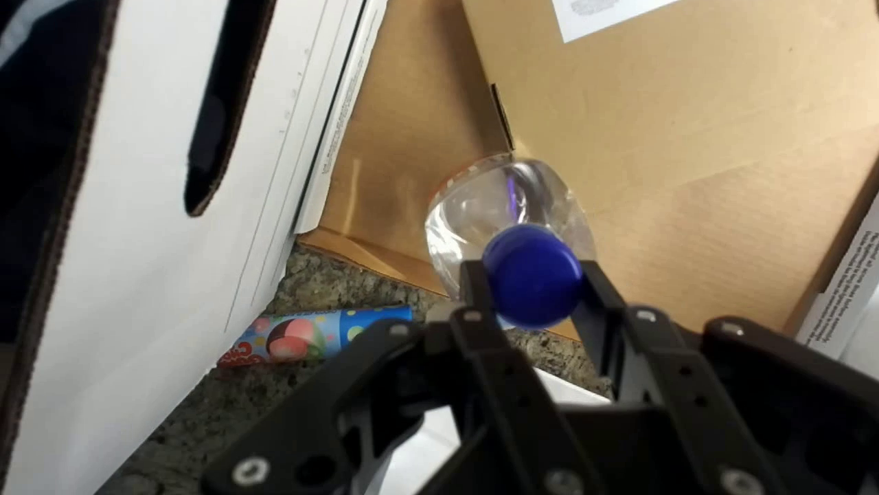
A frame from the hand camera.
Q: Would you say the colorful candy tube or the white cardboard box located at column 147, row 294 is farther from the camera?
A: colorful candy tube
